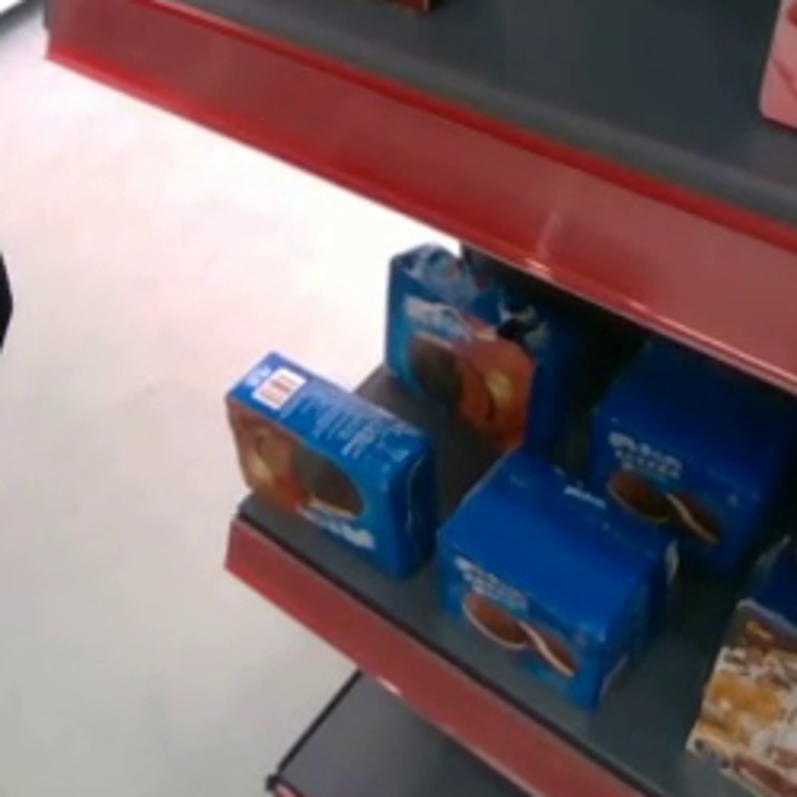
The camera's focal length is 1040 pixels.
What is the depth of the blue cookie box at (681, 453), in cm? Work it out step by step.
True size ≈ 11.1 cm
Opposite edges: (597, 415), (777, 496)
Apparent size = √((777 - 597)² + (496 - 415)²) = 197 px
Distance = focal length × true size / apparent size = 1040 × 11.1 / 197 = 58.6 cm
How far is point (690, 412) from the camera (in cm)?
62.9
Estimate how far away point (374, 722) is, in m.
0.950
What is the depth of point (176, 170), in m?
1.735
